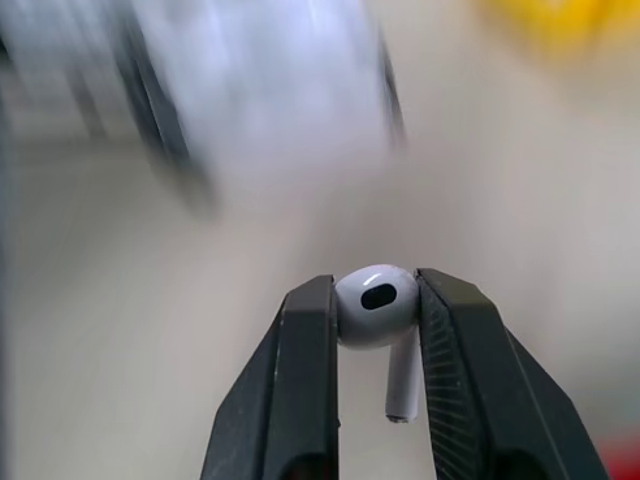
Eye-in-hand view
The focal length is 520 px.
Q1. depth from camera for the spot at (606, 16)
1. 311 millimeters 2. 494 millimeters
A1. 1.

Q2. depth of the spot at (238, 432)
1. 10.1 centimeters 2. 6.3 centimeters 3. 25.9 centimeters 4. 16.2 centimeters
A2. 2.

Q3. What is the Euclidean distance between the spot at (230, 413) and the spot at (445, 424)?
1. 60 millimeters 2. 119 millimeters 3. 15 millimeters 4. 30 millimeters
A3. 4.

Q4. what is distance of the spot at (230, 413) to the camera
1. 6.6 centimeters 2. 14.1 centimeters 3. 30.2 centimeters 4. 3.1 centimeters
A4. 1.

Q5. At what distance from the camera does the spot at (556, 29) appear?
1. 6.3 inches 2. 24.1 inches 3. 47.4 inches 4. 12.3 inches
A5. 4.

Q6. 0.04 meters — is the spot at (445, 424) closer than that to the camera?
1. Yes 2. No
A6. 2.

